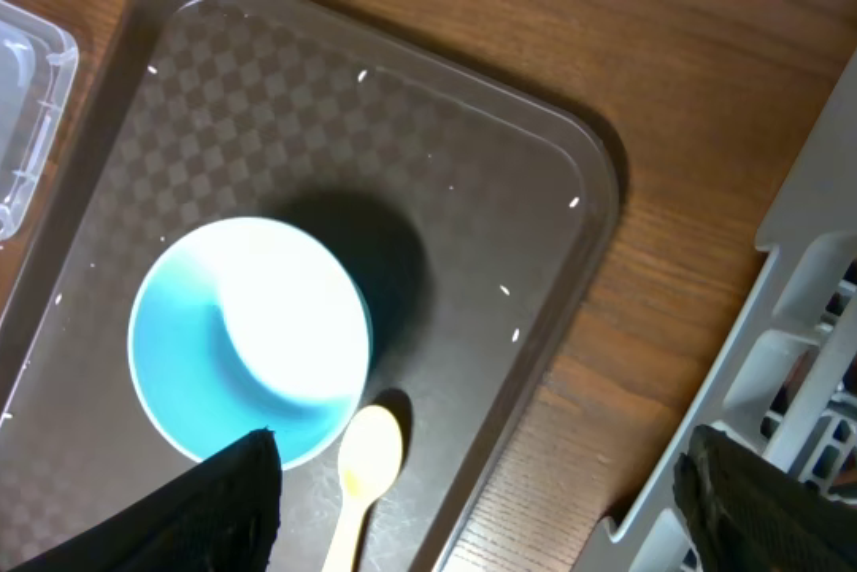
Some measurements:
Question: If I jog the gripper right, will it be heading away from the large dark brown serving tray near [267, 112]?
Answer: Yes

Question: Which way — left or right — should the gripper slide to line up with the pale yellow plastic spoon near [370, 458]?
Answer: left

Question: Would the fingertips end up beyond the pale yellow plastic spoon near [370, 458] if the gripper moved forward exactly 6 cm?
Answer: No

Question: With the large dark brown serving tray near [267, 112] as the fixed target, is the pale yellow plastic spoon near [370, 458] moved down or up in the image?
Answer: up

